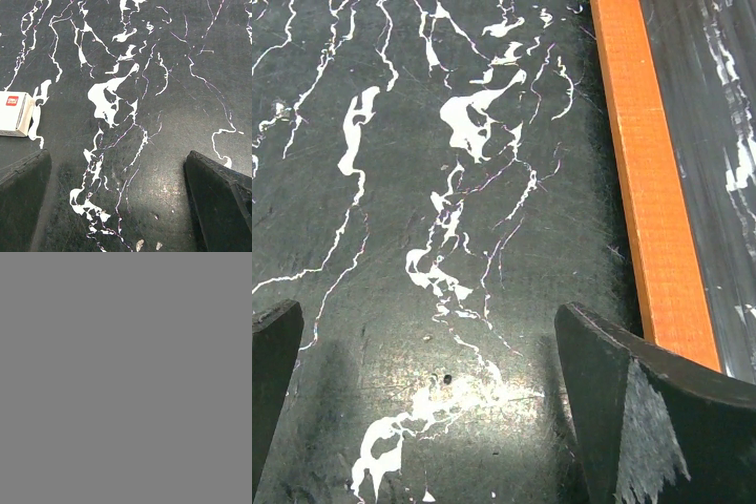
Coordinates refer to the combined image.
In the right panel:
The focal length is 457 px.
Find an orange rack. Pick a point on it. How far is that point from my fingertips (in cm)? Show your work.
Where the fingertips would meet: pixel (426, 310), depth ≈ 14.9 cm
Orange rack: pixel (656, 189), depth ≈ 16.9 cm
Ahead = object depth - fingertip depth = 16.9 - 14.9 = 2.0 cm
Right of the fingertips ≈ 8.5 cm
Down from the fingertips ≈ -4.3 cm
Distance = √(ahead² + right² + down²) = √(2.0² + 8.5² + (-4.3)²) = 9.7 cm
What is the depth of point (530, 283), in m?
0.183
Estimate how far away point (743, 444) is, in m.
0.057
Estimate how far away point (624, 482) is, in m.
0.094
